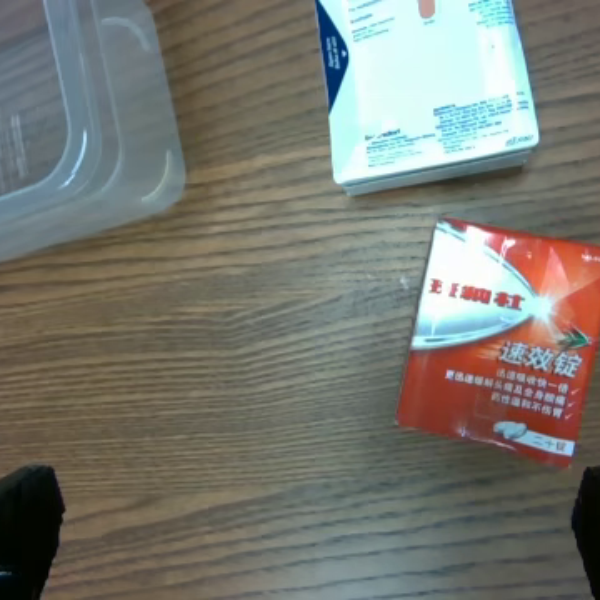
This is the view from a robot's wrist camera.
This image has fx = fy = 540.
Compute the lateral displacement of the red box located at (517, 285) from the center of the fingertips.
a: 0.08 m right
b: 0.08 m left
Answer:
a
What's the sideways correction so the jaws line up with the white box located at (427, 80)?
a: 0.04 m left
b: 0.04 m right
Answer:
b
how much further does the gripper need to advance to be level with the red box located at (517, 285)
a: 0.04 m
b: 0.22 m
c: 0.07 m
d: 0.12 m
Answer:
d
Measured only along the gripper's pointing direction, how far away from the fingertips is the white box located at (427, 80)?
a: 0.29 m
b: 0.53 m
c: 0.16 m
d: 0.08 m
Answer:
c
